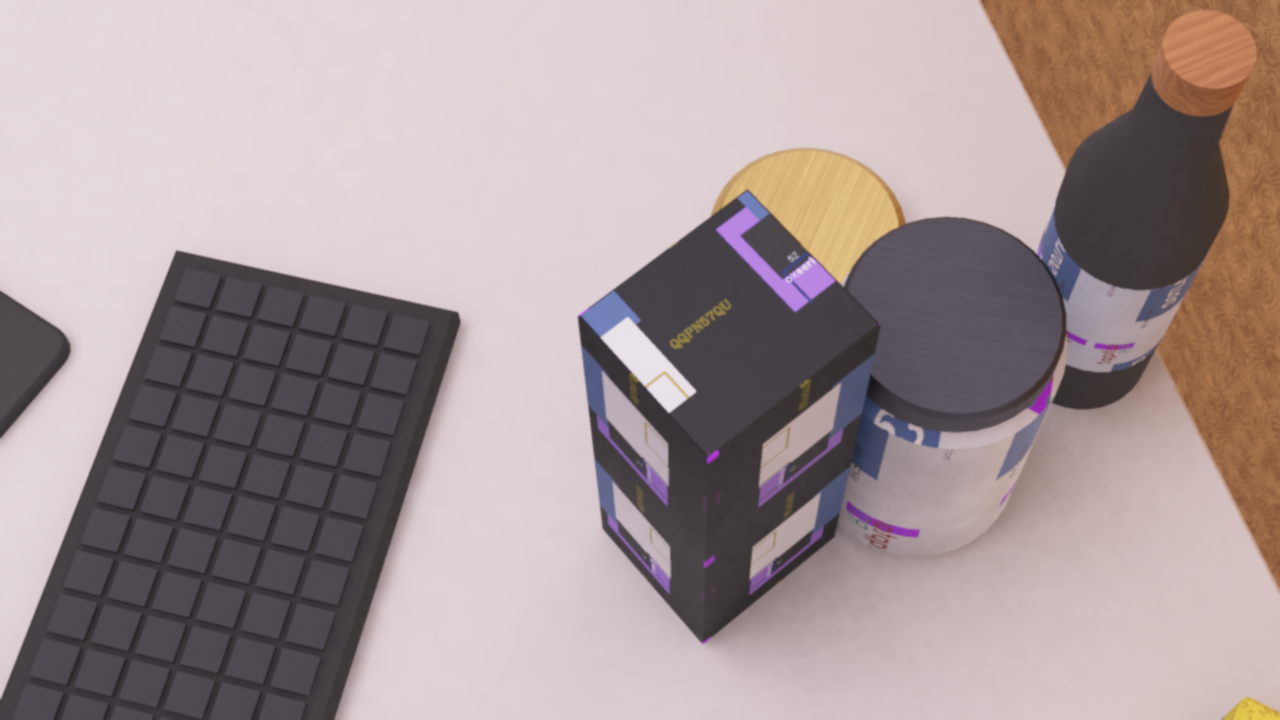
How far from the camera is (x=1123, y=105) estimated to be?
107.6 cm

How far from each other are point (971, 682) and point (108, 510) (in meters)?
0.361

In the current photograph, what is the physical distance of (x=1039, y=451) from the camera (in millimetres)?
816

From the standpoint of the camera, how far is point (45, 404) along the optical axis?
834mm

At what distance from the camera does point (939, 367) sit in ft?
2.209

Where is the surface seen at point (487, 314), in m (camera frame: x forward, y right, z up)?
(0.848, -0.067, 0.020)

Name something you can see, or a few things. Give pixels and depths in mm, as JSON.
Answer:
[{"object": "box", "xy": [725, 411], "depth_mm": 601}]

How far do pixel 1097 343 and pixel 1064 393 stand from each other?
2.09 inches

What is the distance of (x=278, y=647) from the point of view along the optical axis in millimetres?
773

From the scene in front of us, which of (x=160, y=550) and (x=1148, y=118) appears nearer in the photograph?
(x=1148, y=118)

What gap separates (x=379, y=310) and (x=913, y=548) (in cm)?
24.9

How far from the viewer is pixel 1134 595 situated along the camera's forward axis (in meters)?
0.789

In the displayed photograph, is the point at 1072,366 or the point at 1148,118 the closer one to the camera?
the point at 1148,118

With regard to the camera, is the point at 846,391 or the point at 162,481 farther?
the point at 162,481

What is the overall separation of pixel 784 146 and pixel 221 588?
12.52 inches

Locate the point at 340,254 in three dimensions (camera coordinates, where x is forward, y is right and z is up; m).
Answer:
(0.861, -0.134, 0.047)

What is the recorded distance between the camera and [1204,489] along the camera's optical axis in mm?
807

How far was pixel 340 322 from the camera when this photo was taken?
831 millimetres
